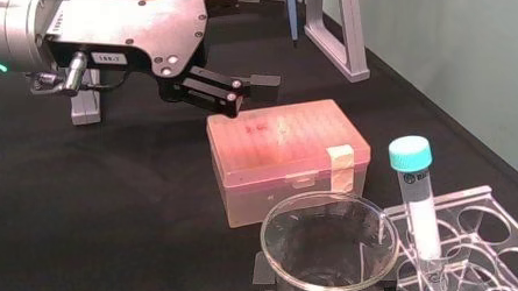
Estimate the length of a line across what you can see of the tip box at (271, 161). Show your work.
True size ≈ 12.0 cm
Edges: (216, 173), (367, 142)
Size in pixels = √((367 − 216)² + (173 − 142)²) = 154 px
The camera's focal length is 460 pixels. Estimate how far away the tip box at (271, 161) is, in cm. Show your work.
Distance from the camera = focal length × true size / size in pixels = 460 × 12.0 / 154 = 35.8 cm
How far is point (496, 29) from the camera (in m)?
0.90
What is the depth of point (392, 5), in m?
1.23
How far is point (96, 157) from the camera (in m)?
0.41
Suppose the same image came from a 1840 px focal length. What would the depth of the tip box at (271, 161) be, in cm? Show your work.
Distance from the camera = focal length × true size / size in pixels = 1840 × 12.0 / 154 = 143.4 cm
